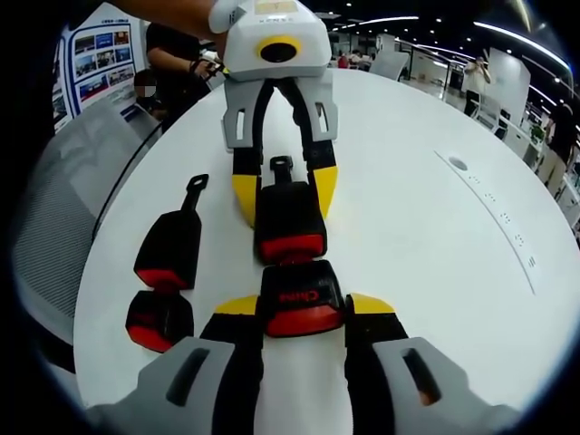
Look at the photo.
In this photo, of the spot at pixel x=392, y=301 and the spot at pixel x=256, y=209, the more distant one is the spot at pixel x=256, y=209.
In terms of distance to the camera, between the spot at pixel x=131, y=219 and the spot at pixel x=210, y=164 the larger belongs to the spot at pixel x=210, y=164.
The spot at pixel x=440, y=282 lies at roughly twelve centimetres from the camera.
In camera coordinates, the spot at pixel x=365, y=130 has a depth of thirty-one centimetres.
